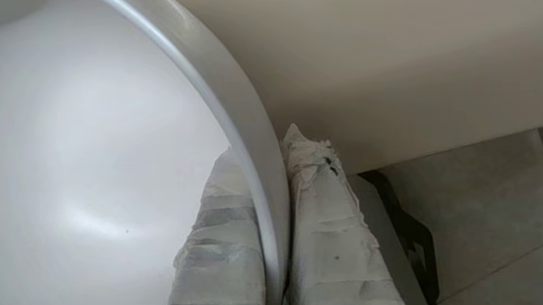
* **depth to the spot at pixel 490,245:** 44.1 in
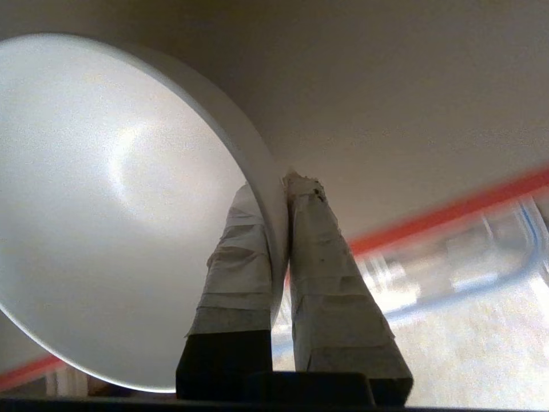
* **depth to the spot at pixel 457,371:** 22.7 in
